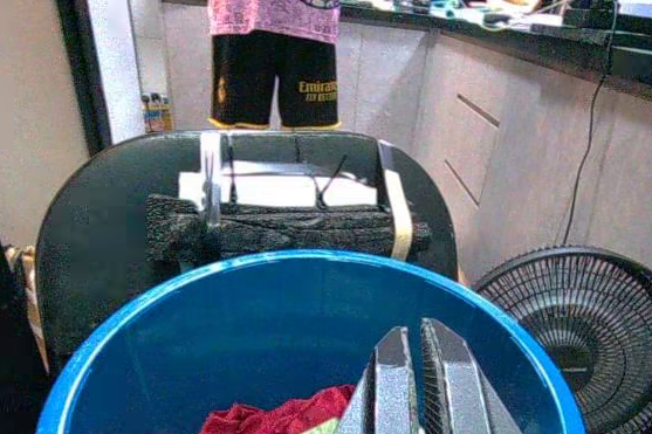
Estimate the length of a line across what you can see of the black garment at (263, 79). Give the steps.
Real size ≈ 30.8 cm
Edges: (213, 79), (336, 79)
Apparent size = 336 - 213 = 123 px
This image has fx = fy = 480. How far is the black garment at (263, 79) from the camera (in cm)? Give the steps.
Distance from the camera = focal length · real size / apparent size = 480 · 30.8 / 123 = 120.2 cm
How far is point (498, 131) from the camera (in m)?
1.25
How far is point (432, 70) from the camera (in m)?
1.84
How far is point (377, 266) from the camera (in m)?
0.41
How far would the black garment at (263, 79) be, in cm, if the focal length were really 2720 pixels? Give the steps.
Distance from the camera = focal length · real size / apparent size = 2720 · 30.8 / 123 = 681.1 cm
